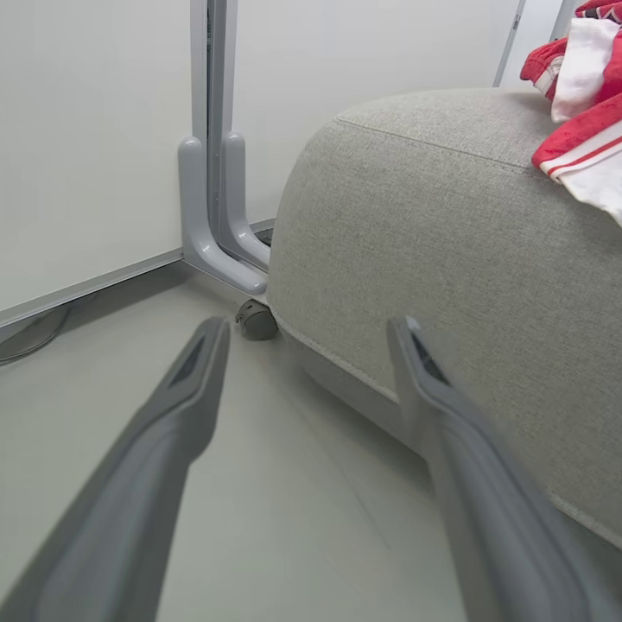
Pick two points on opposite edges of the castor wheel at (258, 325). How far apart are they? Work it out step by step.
Actual span ≈ 6.0 cm
Edge pixels: (246, 303), (266, 340)
Span in pixels = √((266 - 246)² + (340 - 303)²) = 42 px
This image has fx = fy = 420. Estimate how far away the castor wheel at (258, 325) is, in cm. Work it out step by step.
Depth = focal length × actual span / span in pixels = 420 × 6.0 / 42 = 60.0 cm
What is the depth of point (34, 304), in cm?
49.1
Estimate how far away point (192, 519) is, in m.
0.38
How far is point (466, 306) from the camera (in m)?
0.30
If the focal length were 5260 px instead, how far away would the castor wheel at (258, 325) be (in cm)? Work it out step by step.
Depth = focal length × actual span / span in pixels = 5260 × 6.0 / 42 = 751.4 cm
